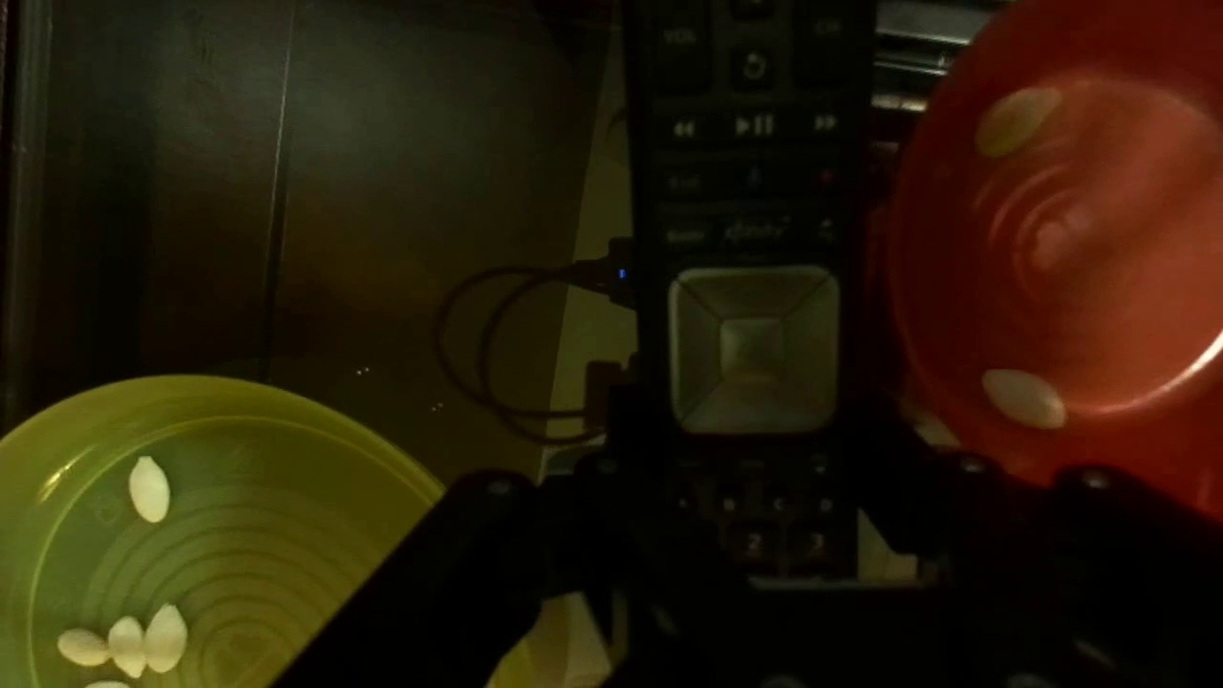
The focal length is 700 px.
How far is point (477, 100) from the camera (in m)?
0.28
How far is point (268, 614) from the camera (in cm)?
20.6
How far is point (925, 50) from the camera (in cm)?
24.8
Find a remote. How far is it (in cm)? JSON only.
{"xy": [754, 349], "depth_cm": 14.2}
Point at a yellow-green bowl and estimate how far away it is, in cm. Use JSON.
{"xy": [307, 477], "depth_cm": 20.0}
